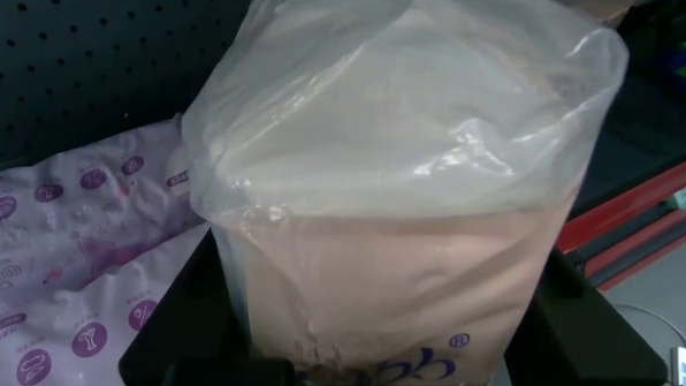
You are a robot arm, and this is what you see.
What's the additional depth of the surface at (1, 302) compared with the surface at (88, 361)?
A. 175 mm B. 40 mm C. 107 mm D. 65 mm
D

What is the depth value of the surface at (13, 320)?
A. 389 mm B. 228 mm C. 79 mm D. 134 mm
B

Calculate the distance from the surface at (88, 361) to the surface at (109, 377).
16 mm.

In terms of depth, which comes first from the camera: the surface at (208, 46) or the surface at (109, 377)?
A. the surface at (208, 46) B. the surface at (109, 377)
B

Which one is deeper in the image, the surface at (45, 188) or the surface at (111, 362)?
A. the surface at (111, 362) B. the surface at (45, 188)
B

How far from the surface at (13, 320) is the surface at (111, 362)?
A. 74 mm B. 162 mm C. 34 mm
A

